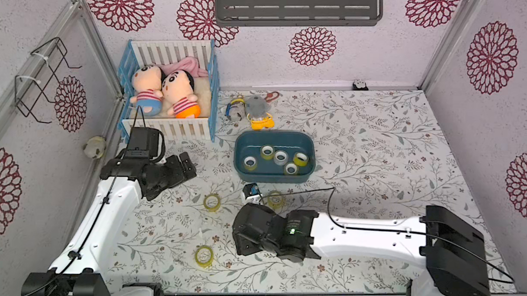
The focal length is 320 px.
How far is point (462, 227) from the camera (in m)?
0.48
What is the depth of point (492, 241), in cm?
87.2
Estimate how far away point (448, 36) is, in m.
1.09
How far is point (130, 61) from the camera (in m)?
1.11
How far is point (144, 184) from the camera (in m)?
0.60
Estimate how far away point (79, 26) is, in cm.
102.4
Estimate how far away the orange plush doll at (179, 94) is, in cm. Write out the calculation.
Edges: (173, 70), (185, 118)
True size ≈ 15.7 cm
Size in pixels = √((185 - 173)² + (118 - 70)²) = 49 px
Depth = focal length × true size / size in pixels = 320 × 15.7 / 49 = 102.5 cm
